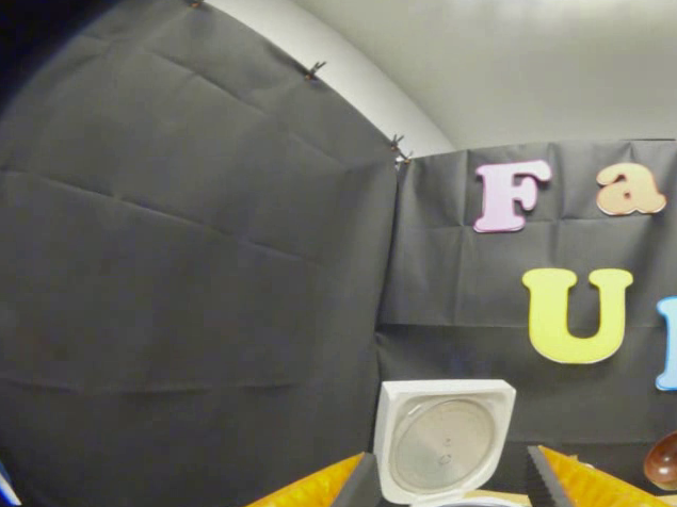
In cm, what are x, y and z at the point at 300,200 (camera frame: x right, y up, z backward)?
(-12.6, 18.7, -106.0)

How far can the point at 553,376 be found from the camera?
0.78m

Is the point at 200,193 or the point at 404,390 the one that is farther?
the point at 200,193

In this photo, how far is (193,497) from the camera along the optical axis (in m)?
0.57

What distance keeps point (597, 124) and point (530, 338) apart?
8.071 feet

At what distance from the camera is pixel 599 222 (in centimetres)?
87.8

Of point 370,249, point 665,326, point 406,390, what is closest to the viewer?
point 406,390

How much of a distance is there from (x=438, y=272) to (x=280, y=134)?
0.78 meters

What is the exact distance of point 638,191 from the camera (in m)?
0.81

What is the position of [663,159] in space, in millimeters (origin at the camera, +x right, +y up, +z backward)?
(1105, 472, -773)

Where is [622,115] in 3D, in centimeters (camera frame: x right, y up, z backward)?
(205.2, 140.3, -180.5)

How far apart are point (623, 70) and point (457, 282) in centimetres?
220.8

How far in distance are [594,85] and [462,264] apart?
83.00 inches

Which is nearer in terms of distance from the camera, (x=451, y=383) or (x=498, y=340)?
(x=451, y=383)

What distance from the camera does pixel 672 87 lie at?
1253 mm

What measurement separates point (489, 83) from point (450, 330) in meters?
2.35

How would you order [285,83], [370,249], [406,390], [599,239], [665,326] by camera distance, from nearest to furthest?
[406,390]
[665,326]
[599,239]
[285,83]
[370,249]

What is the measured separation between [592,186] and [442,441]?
42.60 inches

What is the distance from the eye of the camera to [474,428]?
482mm

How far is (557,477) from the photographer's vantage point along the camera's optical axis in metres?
0.08

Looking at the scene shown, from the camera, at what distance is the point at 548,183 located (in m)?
1.07

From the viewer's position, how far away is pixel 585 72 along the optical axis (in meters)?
1.66

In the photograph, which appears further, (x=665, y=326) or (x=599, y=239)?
(x=599, y=239)
